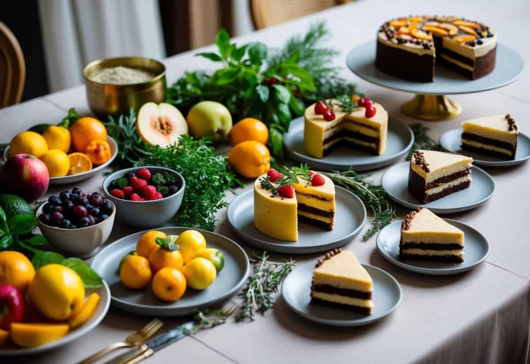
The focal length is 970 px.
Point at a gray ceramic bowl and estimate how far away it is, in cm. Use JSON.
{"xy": [146, 208], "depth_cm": 144.4}
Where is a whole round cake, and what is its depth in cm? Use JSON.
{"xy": [434, 44], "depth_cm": 188.7}
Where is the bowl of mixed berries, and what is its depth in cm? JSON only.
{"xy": [145, 194], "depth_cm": 146.4}
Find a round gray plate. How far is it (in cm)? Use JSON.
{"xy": [441, 76], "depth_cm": 181.9}
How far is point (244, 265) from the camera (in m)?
1.387
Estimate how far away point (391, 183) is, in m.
1.588
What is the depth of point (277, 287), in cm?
136.6
